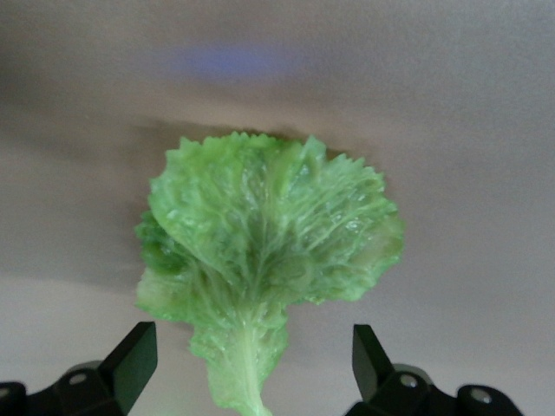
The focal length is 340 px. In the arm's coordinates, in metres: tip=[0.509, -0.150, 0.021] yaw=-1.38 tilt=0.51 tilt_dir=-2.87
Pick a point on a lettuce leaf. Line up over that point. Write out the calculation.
Lettuce leaf: pixel (265, 256)
Where the gripper would land: (257, 331)
Offset right in the picture ≈ 0.006 m
Offset up in the picture ≈ 0.046 m
Picture right, in the arm's axes = (cos(yaw), sin(yaw)) = (cos(-1.38), sin(-1.38)) = (0.190, -0.982)
Picture up, in the arm's axes = (-sin(yaw), cos(yaw)) = (0.982, 0.190)
Move = offset right · picture right + offset up · picture up = 0.006 · (0.190, -0.982) + 0.046 · (0.982, 0.190) = (0.046, 0.003) m
New position = tip + move = (0.509, -0.150) + (0.046, 0.003) = (0.555, -0.147) m
Distance to move = √(0.046² + 0.003²) = 0.046 m
Lined up before the move (within 0.02 m)? 0.046 ≥ 0.02, so no
